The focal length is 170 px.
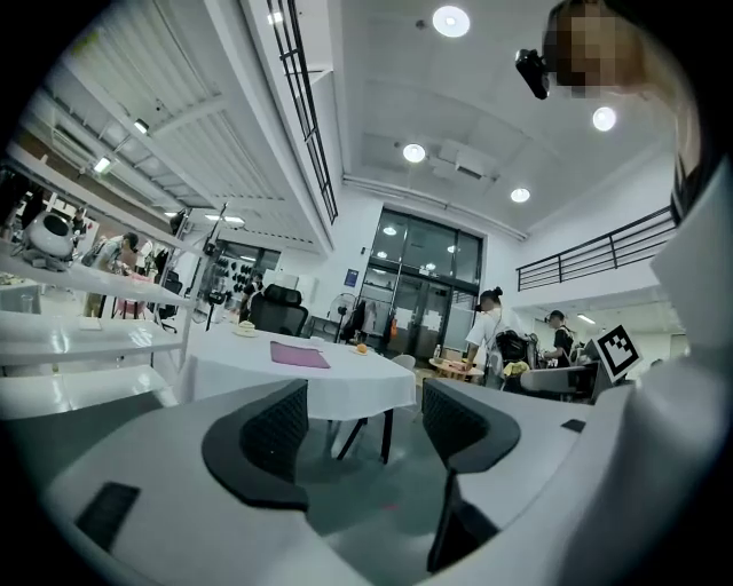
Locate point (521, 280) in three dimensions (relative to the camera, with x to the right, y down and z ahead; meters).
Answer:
(5.042, -0.403, 4.472)

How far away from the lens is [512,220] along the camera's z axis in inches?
179.08

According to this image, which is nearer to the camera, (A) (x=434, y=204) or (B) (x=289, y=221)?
(B) (x=289, y=221)

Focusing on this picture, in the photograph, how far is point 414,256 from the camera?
5013 mm

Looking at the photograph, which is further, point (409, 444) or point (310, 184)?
point (310, 184)

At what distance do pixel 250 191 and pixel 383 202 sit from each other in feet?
12.164

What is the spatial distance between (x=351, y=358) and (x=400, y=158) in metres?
5.338

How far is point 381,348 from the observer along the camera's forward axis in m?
4.482

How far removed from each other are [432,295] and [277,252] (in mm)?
4639

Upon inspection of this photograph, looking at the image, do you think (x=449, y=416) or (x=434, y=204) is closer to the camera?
(x=449, y=416)

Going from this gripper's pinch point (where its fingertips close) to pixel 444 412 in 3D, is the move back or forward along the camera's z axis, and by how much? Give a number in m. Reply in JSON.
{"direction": "back", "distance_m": 0.041}

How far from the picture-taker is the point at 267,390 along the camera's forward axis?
0.068m

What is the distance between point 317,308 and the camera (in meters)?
4.360

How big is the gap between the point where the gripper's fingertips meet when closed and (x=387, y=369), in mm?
1008

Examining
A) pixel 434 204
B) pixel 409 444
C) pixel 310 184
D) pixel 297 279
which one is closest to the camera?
pixel 409 444

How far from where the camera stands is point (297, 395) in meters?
0.076

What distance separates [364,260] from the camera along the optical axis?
4.703 m

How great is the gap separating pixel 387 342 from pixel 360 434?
3.052 metres

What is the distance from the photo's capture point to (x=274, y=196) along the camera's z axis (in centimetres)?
266.9

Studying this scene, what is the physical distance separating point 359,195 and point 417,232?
2170 mm

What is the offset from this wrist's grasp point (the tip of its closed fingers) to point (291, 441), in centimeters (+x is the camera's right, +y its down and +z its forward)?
(-4.5, 2.0, -4.4)

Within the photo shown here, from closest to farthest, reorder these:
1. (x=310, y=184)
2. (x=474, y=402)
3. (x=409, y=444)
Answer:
(x=474, y=402)
(x=409, y=444)
(x=310, y=184)

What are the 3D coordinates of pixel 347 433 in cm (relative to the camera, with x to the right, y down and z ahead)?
(-16.1, 122.5, 126.0)

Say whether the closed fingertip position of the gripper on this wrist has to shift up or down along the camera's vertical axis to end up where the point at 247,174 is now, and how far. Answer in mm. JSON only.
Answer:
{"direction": "up", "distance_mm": 1956}

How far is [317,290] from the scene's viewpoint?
4.451 m

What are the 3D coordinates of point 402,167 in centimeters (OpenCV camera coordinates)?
(107.5, -371.2, 436.8)

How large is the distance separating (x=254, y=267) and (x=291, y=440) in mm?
5441
